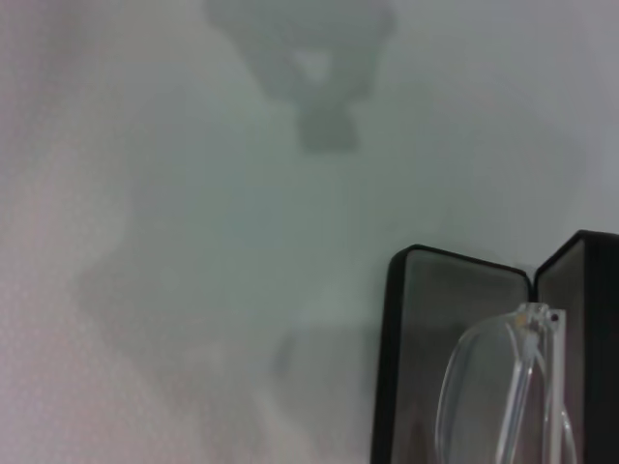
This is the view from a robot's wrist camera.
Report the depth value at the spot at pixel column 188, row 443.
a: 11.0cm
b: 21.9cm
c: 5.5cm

b

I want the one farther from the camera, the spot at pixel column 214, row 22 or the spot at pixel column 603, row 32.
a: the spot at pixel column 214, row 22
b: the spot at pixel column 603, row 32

b

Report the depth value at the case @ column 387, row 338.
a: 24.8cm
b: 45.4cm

a

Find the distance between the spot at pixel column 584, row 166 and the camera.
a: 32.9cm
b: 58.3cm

a

